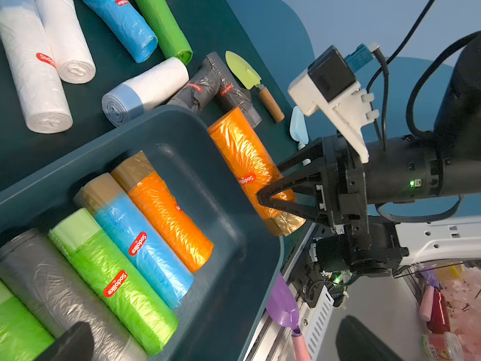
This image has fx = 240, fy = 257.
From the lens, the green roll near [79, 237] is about 8.5 inches away.
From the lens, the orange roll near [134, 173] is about 10.6 inches away.
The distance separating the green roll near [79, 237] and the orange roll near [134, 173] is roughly 3.2 inches.
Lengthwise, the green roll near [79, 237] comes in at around 5.6 inches.
